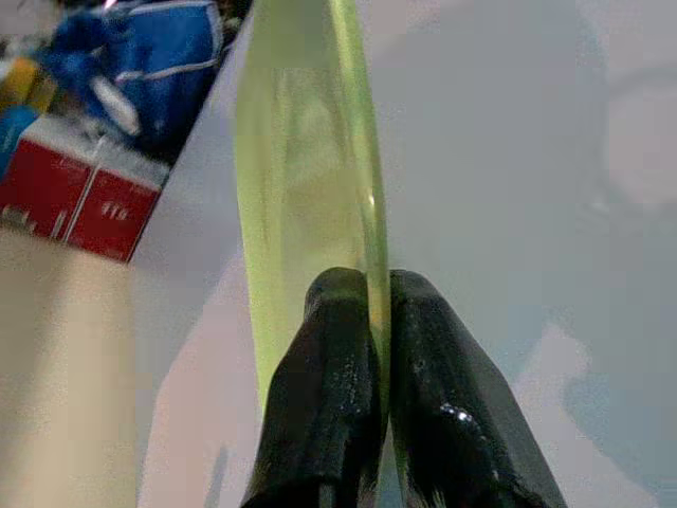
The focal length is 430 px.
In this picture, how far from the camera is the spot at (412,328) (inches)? 2.7 inches
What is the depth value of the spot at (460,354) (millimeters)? 65 millimeters
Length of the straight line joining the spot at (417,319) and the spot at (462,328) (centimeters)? 0.8 centimeters
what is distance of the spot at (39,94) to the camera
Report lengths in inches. 30.5 inches
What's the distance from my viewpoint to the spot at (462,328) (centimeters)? 7.0 centimeters
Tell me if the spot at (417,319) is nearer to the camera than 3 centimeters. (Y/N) N
